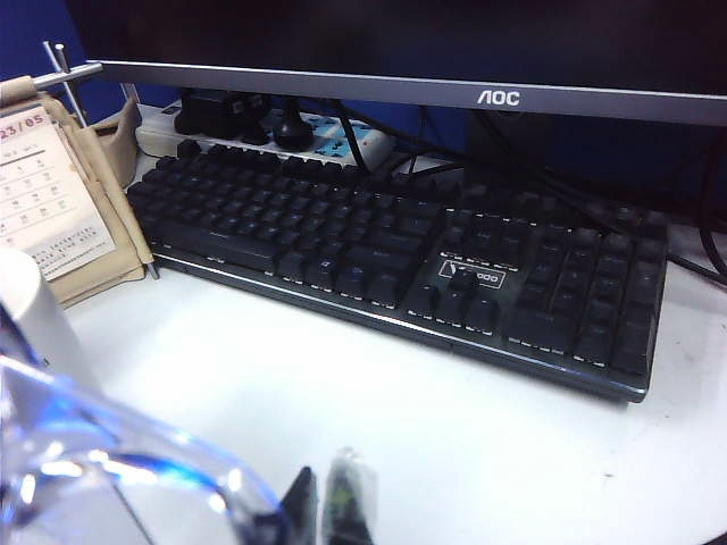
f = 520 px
What depth does the camera see the surface at (550, 261) at (cm)? Format: JSON
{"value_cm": 32.4}
Distance of the surface at (410, 497) from the lens (cm)? Format: JSON
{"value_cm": 26.6}
Taking depth into account, what's the distance between the surface at (550, 261) and the surface at (410, 497) (cm)? Format: JSON
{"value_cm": 16.4}
For this photo, is the surface at (518, 28) or the surface at (566, 217) closer to the camera? Format: JSON
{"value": "surface at (518, 28)"}
depth of the surface at (440, 441)
Answer in cm. Format: JSON
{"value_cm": 28.9}
Is distance camera to the surface at (401, 412) smaller than 63 cm? Format: JSON
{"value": true}
How far away does the surface at (317, 348) sit from the point where this was shot (cm)? Format: JSON
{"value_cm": 34.9}
What's the 3D distance the surface at (566, 217) to the surface at (518, 28) (cm)? Format: JSON
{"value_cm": 12.9}
